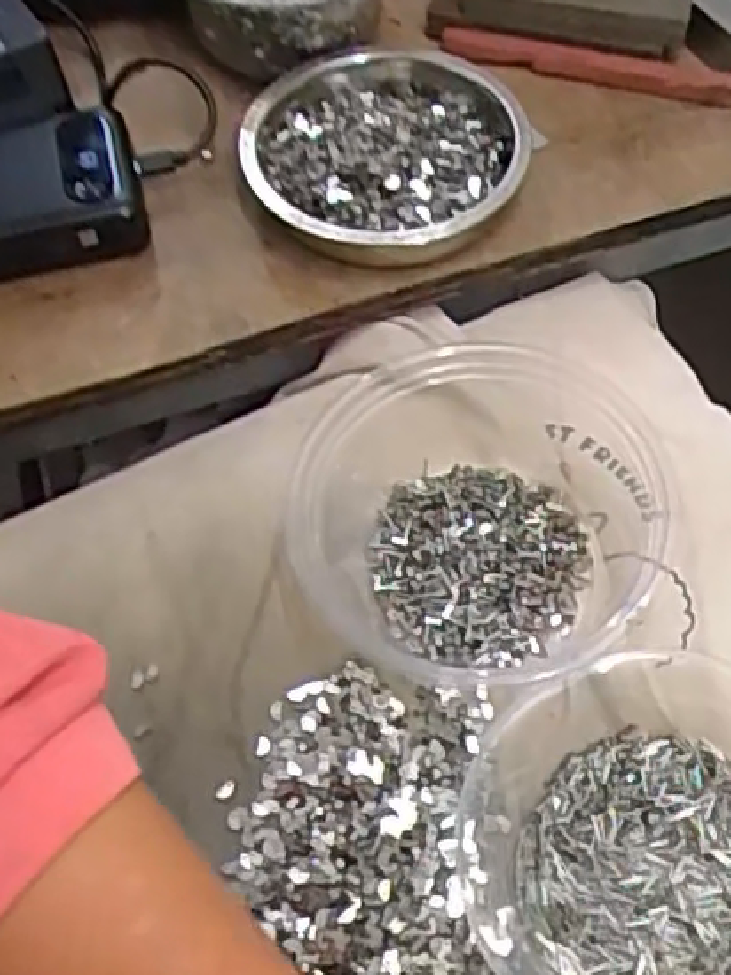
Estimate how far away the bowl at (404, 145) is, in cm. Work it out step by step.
Endpoints: (237, 156), (532, 156)
Real size ≈ 13.2 cm
Size in pixels = 532 - 237 = 295 px
Focal length ≈ 1040 px
Depth = focal length * real size / size in pixels = 1040 * 13.2 / 295 = 46.5 cm
